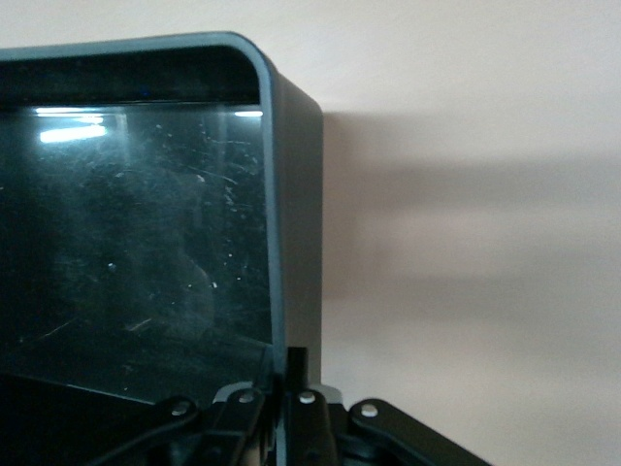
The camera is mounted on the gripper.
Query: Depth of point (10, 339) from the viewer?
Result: Estimated at 294 mm.
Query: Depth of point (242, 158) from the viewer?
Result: Estimated at 212 mm.
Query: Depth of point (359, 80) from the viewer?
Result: Estimated at 232 mm.
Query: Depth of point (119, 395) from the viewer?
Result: Estimated at 269 mm.
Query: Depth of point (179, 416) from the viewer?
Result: Estimated at 106 mm.
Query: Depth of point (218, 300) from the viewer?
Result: Estimated at 238 mm.
